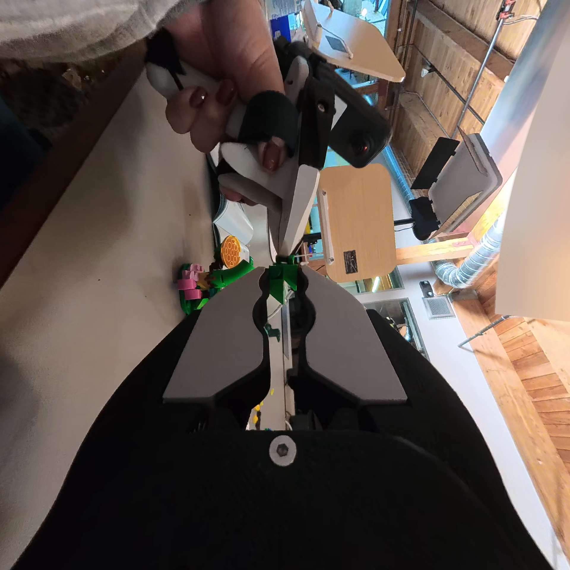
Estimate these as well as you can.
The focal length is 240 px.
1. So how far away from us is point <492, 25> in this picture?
Roughly 118.5 inches
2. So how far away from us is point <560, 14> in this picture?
Roughly 56.2 inches
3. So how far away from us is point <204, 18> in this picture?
Roughly 5.3 inches
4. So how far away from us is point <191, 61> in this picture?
Roughly 5.8 inches
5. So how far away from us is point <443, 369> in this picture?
Roughly 142.3 inches
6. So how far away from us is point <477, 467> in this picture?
Roughly 2.0 inches
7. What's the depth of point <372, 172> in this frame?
Roughly 28.1 inches
